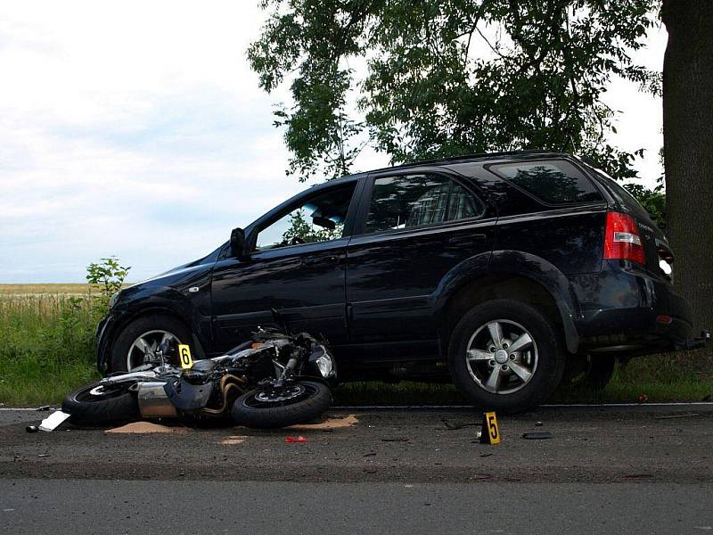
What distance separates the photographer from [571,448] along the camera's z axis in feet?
20.4

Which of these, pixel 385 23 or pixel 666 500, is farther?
pixel 385 23

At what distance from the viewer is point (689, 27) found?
11.4m

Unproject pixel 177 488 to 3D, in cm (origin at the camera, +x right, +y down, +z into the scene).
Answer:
(-102, 125, 542)

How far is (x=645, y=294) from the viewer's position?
7.34 m

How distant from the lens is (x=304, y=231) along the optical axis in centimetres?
889

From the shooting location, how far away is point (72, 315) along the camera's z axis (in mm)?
14422

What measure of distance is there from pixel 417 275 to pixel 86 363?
22.6 ft

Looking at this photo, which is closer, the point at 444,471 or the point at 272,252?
the point at 444,471

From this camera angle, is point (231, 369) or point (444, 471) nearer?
point (444, 471)

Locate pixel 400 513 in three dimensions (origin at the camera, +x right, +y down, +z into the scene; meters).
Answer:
(0.22, 1.22, 4.72)

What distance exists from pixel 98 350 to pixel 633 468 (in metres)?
5.67

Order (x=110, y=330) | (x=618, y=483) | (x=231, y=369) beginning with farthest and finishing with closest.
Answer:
(x=110, y=330) > (x=231, y=369) > (x=618, y=483)

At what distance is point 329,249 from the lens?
8.48 m

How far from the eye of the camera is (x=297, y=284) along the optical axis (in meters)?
8.52

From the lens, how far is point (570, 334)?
24.3 ft

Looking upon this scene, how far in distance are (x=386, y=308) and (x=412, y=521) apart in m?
3.65

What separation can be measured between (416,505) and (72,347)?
32.9ft

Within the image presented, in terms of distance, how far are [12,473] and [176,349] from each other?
3.14m

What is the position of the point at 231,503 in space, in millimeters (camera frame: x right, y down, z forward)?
(-659, 1241, 5020)

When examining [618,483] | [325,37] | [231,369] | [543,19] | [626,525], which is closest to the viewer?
[626,525]

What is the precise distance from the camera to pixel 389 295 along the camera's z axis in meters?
8.11

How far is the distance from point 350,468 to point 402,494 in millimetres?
743
